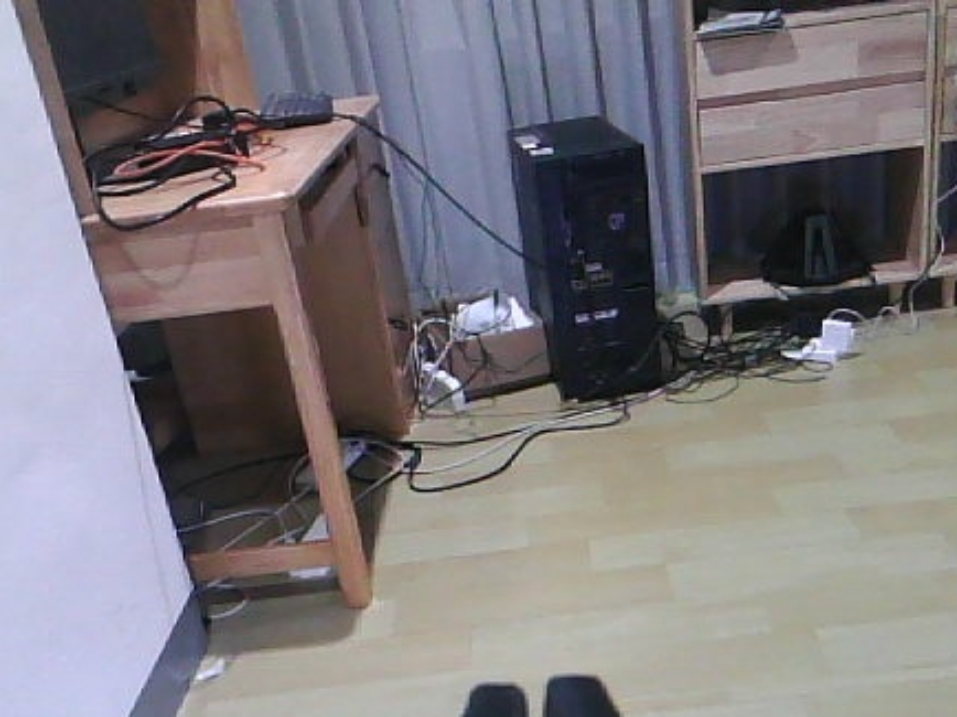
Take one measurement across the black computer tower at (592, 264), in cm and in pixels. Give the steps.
Real span ≈ 69.5 cm
Endpoints: (572, 119), (610, 395)
Span in the image = √((610 - 572)² + (395 - 119)²) = 279 px
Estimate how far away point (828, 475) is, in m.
2.184
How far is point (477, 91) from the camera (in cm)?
299.4
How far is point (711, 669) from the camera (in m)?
1.657
